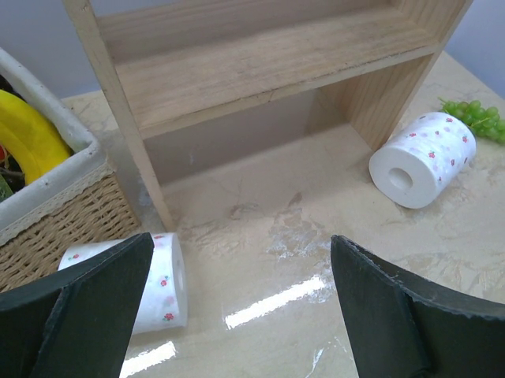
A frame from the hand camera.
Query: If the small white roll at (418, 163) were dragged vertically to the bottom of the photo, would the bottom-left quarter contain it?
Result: No
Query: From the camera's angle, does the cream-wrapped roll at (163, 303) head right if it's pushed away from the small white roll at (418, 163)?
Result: No
